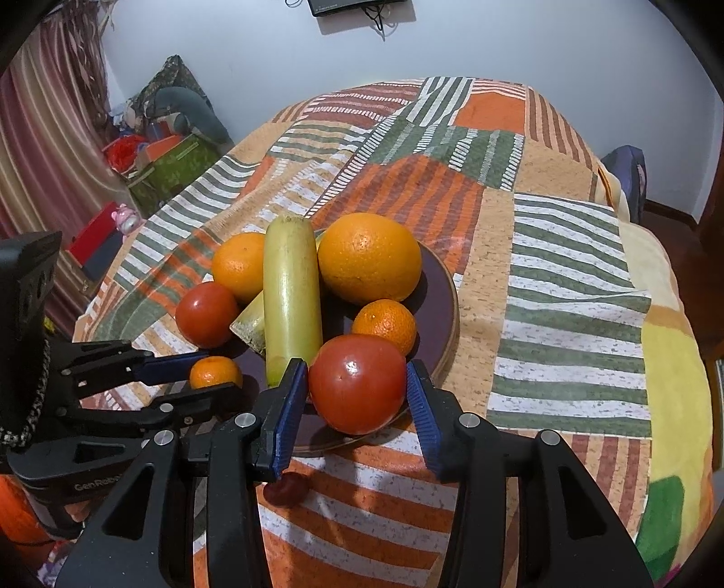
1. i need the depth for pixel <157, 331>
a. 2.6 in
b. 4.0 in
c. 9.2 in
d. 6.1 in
c.
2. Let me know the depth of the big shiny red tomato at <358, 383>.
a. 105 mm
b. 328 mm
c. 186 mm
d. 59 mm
a.
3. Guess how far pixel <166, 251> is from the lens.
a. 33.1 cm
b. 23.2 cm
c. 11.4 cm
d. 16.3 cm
a.
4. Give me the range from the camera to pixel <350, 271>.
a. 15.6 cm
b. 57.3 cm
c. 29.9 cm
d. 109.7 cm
a.
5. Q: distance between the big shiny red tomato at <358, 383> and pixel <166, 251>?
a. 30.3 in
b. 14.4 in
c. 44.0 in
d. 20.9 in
b.
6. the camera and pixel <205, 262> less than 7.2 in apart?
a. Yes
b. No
b.
